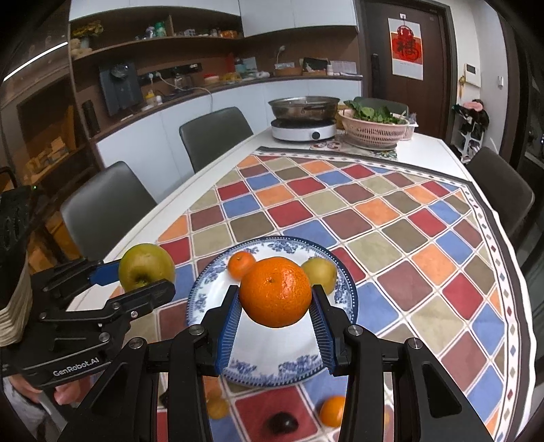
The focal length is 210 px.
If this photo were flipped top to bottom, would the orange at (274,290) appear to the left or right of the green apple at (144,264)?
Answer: Right.
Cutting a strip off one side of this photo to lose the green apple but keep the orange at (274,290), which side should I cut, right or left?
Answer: Left.
